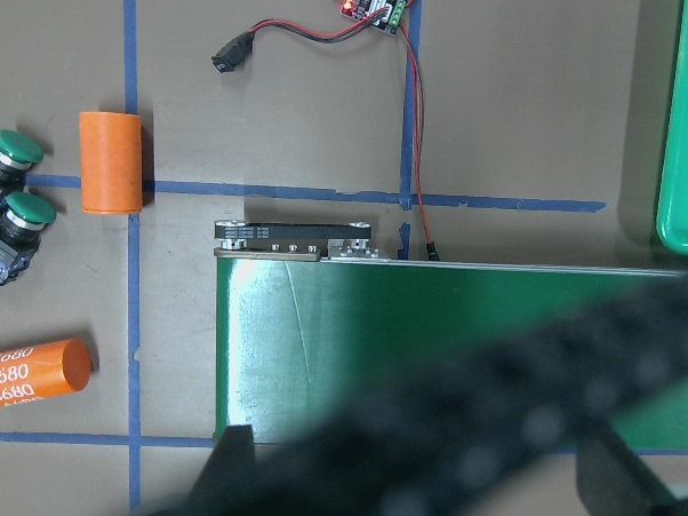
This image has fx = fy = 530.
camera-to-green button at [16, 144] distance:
44 cm
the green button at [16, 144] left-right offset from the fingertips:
31 cm left
